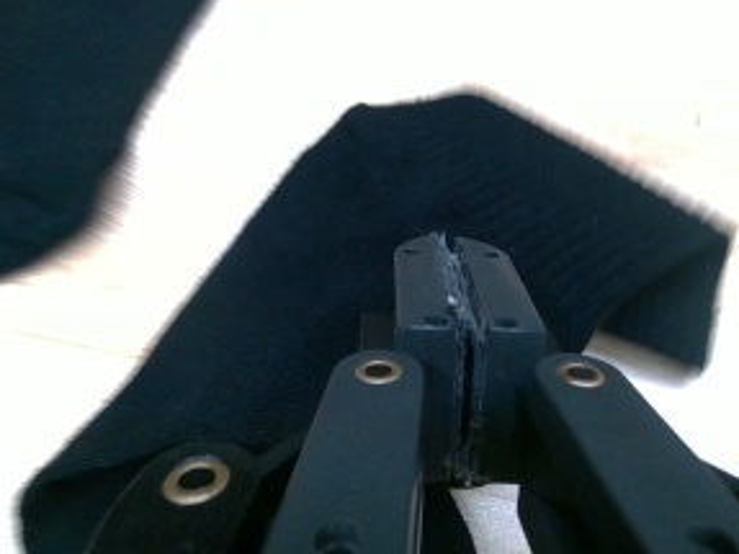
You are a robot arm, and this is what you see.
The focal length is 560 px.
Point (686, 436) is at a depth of 0.13 m.
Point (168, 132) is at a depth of 0.17 m.
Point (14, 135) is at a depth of 0.17 m.
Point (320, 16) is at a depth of 0.20 m.
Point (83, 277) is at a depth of 0.15 m.
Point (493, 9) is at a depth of 0.20 m.
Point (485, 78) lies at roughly 0.18 m from the camera.
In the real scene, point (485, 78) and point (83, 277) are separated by 0.13 m, point to point.
